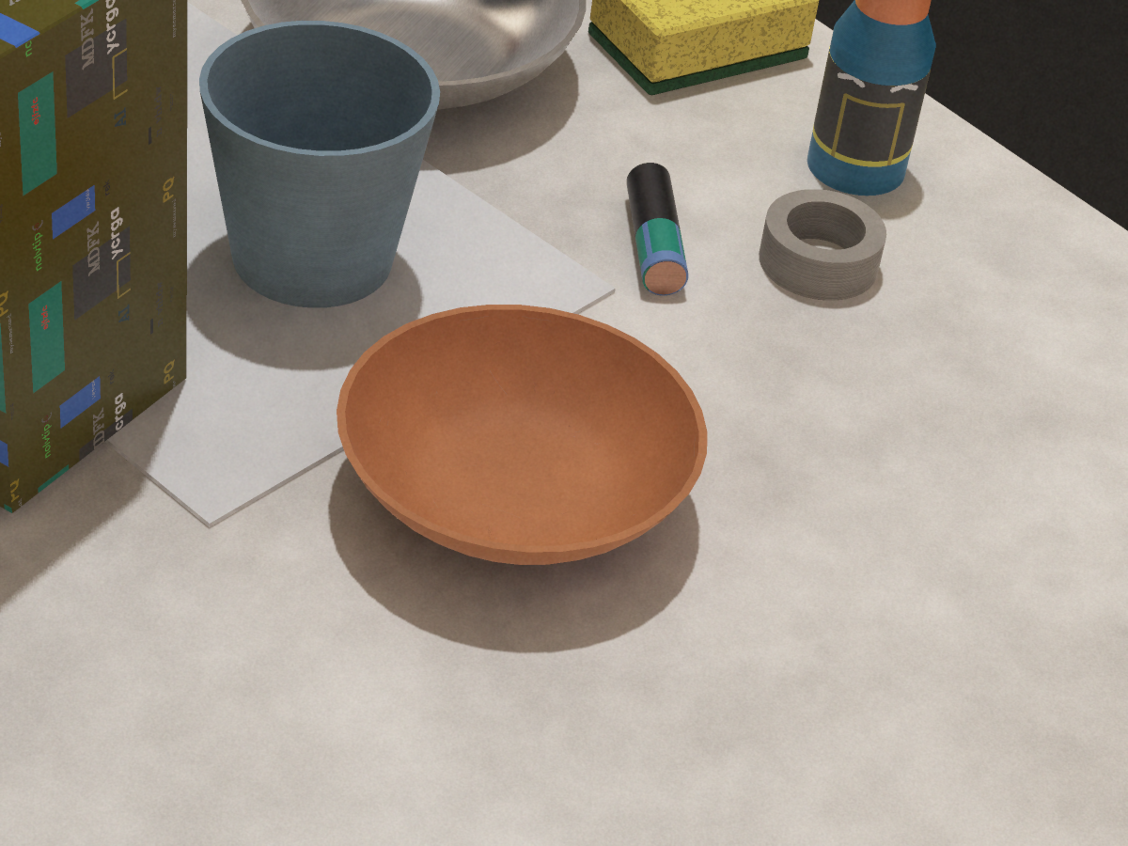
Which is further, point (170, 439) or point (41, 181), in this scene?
point (170, 439)

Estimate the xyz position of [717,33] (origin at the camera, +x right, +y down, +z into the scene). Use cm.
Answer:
(6.7, -17.0, 107.1)

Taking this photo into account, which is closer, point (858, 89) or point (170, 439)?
point (170, 439)

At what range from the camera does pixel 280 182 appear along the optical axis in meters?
0.889

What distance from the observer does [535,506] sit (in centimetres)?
86.4

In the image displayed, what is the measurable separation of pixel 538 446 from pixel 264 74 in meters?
0.185

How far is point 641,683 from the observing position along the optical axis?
814 millimetres

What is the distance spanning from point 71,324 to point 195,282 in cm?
12.8

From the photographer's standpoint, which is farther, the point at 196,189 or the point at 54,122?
the point at 196,189

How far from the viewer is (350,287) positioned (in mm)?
936

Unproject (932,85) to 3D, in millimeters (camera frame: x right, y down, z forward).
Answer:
(375, -344, 2507)

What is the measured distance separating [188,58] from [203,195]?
0.322 feet

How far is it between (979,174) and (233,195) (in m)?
0.336

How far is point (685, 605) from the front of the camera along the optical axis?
843mm

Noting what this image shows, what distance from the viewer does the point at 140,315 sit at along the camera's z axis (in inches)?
33.62

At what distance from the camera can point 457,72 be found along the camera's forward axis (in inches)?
41.85

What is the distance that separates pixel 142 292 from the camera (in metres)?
0.849
